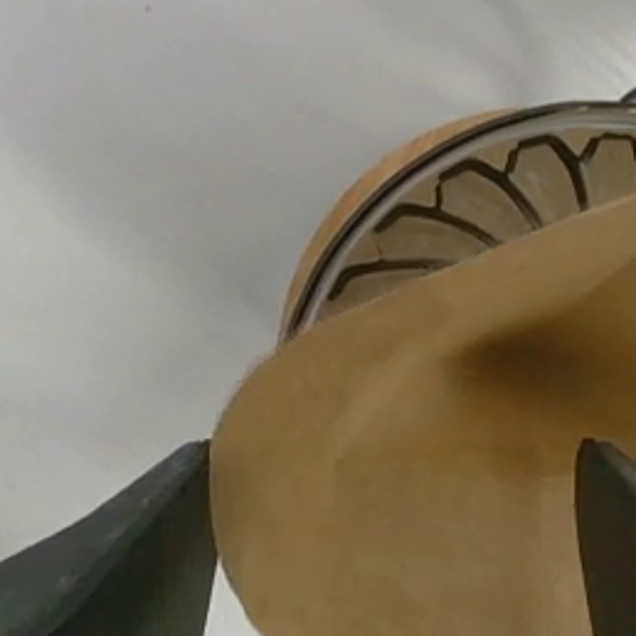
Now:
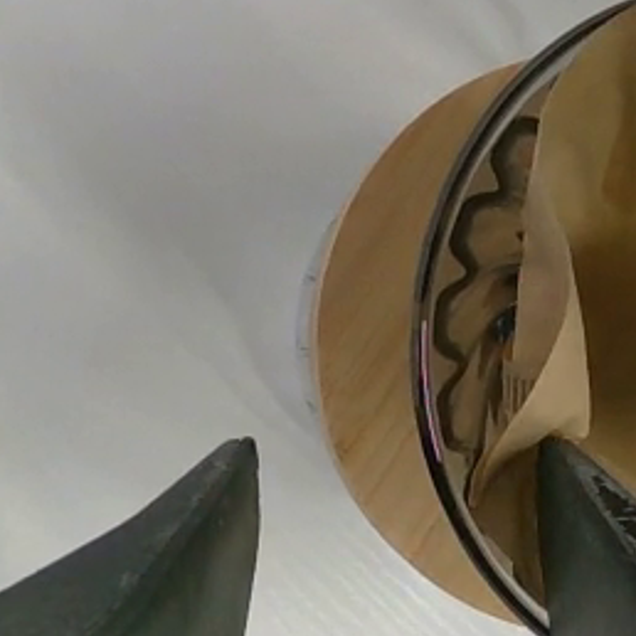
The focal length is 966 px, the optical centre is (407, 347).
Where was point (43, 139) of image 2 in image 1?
[85, 195]
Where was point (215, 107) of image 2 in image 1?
[225, 136]
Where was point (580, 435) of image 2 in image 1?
moved
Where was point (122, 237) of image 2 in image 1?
[166, 268]
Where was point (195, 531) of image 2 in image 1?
on the gripper
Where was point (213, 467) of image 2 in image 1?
on the gripper
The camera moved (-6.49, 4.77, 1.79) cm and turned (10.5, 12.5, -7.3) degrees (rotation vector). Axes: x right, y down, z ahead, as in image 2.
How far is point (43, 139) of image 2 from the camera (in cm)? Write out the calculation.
Match in image 1: (85, 195)
Lens distortion: small
Corrected for the turn = (85, 195) rotated by (-10.5, -12.5, 7.3) degrees = (-150, 310)
Shift in x = -150 − 43 = -193 px
Pixels from centre = -150 − 407 = -557 px
Depth = (focal length × move right − pixels from centre × move ahead) / shift = (966 × (-6.49) − (-557) × 1.79) / (-193) = (-6269.34 − (-997.03)) / (-193) = -5272.31 / (-193) = 27.3 cm
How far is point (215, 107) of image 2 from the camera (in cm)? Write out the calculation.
Match in image 1: (225, 136)
Lens distortion: small
Corrected for the turn = (225, 136) rotated by (-10.5, -12.5, 7.3) degrees = (21, 273)
Shift in x = 21 − 215 = -194 px
Pixels from centre = 21 − 407 = -386 px
Depth = (focal length × move right − pixels from centre × move ahead) / shift = (966 × (-6.49) − (-386) × 1.79) / (-194) = (-6269.34 − (-690.94)) / (-194) = -5578.4 / (-194) = 28.8 cm
